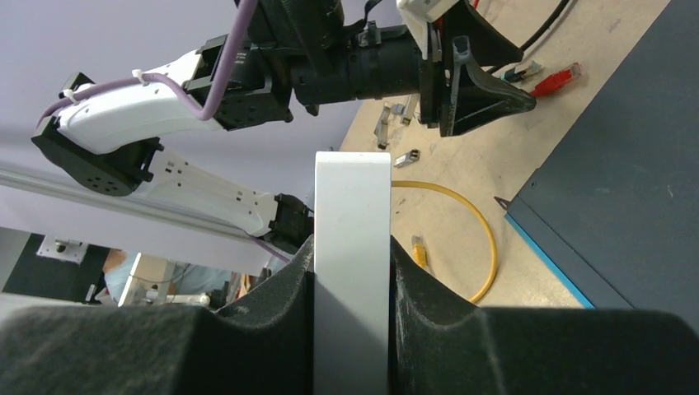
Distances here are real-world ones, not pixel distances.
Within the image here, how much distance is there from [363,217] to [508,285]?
0.261 m

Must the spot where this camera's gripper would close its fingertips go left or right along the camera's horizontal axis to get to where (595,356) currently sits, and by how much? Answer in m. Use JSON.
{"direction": "right", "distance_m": 0.024}

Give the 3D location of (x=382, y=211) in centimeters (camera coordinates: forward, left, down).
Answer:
(10.4, -0.8, 0.3)

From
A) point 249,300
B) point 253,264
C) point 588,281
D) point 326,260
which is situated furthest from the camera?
point 253,264

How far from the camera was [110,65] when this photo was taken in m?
0.688

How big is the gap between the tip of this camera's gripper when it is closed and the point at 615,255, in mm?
162

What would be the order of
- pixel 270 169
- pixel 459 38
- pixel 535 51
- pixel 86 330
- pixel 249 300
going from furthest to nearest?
pixel 270 169 > pixel 535 51 > pixel 459 38 > pixel 249 300 > pixel 86 330

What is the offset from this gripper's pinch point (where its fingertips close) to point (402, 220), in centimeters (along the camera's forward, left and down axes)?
(35.5, -6.7, 0.0)

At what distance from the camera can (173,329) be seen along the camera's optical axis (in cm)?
3.4

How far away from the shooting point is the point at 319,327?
100 mm

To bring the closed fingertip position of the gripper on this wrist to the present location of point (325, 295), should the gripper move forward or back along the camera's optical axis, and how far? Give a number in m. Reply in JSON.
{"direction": "back", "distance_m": 0.047}

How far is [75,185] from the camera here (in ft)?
2.726

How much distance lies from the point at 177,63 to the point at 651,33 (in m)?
0.371

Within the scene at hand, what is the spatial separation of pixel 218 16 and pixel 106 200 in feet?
1.805

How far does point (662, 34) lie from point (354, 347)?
0.261 metres

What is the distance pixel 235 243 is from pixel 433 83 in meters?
0.987

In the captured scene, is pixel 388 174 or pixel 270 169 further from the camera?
pixel 270 169

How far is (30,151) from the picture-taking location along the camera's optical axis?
75.5 cm

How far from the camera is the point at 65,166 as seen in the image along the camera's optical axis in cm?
40.2

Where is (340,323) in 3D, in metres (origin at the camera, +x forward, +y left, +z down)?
(0.101, 0.004, 0.034)

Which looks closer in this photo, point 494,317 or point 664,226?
point 494,317

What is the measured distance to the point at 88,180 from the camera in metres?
0.426

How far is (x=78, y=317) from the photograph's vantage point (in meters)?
0.035

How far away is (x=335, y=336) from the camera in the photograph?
100mm

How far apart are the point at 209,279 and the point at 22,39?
1.446 m

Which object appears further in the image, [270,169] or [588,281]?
[270,169]

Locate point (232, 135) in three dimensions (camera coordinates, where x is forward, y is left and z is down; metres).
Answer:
(0.812, 0.280, -0.153)
